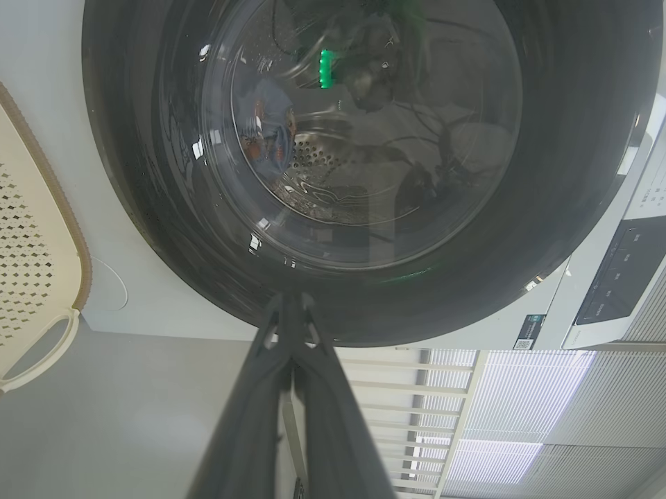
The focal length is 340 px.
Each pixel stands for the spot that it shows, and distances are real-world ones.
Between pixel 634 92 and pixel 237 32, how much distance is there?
1.022 feet

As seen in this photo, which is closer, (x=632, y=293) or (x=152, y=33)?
(x=152, y=33)

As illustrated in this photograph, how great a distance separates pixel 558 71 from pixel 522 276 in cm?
18.5

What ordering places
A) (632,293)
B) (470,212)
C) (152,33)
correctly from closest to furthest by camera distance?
(152,33) < (470,212) < (632,293)

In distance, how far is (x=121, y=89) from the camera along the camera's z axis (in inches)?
10.50

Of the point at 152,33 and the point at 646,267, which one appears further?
the point at 646,267

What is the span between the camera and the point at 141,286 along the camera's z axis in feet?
1.446

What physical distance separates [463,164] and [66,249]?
17.31 inches

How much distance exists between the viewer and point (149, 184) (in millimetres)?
309

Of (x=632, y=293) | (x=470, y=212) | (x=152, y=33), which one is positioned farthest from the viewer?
(x=632, y=293)

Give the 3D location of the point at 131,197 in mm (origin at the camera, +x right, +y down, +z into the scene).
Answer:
(-201, -52, 317)

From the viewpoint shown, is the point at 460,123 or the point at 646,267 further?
the point at 646,267

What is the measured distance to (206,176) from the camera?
1.075ft

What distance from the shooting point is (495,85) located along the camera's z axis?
0.925 feet

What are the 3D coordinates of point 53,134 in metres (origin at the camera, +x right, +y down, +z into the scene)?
(-0.299, -0.124, 0.324)

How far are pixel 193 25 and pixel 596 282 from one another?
52.9cm

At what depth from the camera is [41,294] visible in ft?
1.178

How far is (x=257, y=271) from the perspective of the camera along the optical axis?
37.0cm

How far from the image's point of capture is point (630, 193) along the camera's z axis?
0.373 meters

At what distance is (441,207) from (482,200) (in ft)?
0.121

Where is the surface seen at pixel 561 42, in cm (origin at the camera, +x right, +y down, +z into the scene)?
(16.4, -14.9, 24.4)

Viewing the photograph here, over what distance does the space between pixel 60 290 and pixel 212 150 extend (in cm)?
25.4

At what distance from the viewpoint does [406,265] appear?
0.371 metres
